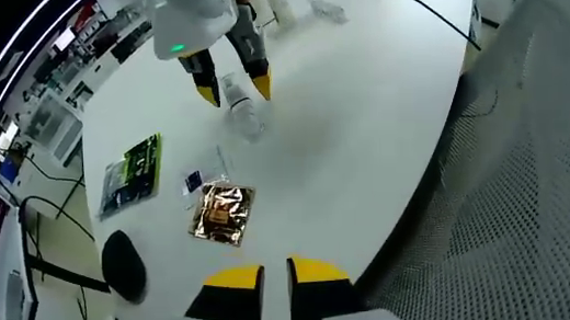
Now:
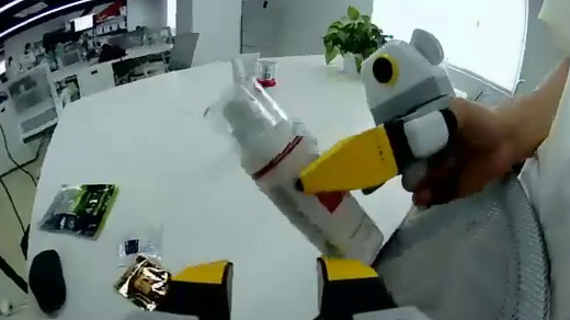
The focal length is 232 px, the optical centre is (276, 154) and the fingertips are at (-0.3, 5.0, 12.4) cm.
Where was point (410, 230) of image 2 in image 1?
[474, 73]
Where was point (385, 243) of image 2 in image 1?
[453, 99]
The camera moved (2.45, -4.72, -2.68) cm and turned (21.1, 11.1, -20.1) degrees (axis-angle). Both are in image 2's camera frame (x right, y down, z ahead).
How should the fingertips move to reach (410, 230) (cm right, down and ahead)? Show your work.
Same point in image 1: (474, 73)
Lens distortion: too large to triangulate
Depth by eye ≈ 29.0 cm
Right of the camera ≈ 19.9 cm
Down from the camera ≈ 11.4 cm
Offset = (right, down, depth) - fingertips = (19.9, 11.4, 29.0) - (-0.3, 5.0, 12.4) = (20.2, 6.4, 16.6) cm
Between the fingers? no
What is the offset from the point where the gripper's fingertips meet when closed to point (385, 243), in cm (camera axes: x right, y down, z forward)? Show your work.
Same point in image 1: (453, 99)
Lens distortion: too large to triangulate
Depth by eye ≈ 29.2 cm
Right of the camera ≈ 15.8 cm
Down from the camera ≈ 13.0 cm
Offset = (right, down, depth) - fingertips = (15.8, 13.0, 29.2) - (-0.3, 5.0, 12.4) = (16.1, 8.0, 16.8) cm
Between the fingers? no
